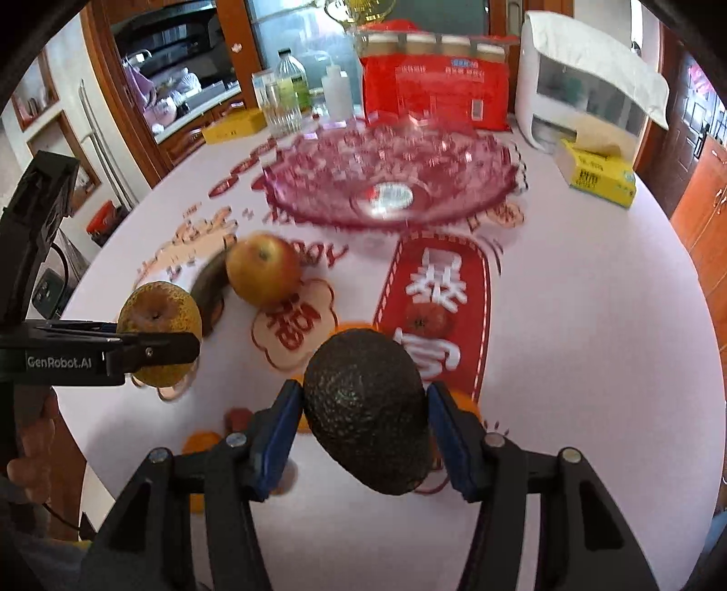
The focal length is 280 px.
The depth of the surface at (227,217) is 34.1 centimetres.
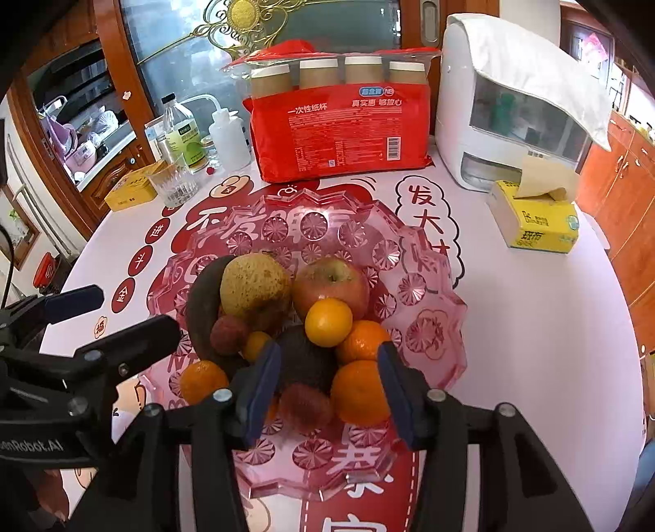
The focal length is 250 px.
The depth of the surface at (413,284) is 20.9 centimetres.
